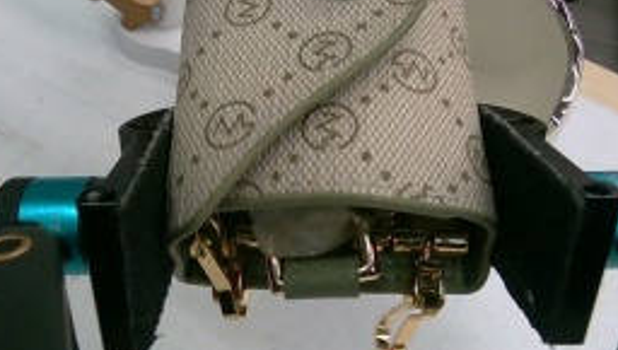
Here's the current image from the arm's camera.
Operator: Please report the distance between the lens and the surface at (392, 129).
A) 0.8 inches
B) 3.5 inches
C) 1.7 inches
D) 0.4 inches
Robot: B)
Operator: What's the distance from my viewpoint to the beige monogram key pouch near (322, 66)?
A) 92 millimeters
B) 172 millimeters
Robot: A)
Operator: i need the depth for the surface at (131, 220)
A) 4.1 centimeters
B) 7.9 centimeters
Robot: B)
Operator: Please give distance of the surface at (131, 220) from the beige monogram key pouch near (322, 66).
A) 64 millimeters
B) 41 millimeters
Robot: B)
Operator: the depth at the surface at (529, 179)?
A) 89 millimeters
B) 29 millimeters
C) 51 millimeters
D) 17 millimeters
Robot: A)
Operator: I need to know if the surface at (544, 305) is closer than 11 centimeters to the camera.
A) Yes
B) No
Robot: A)
